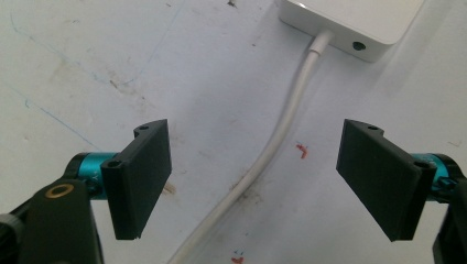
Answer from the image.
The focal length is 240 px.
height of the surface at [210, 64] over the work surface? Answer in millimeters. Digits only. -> 0
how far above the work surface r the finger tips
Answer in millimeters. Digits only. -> 74
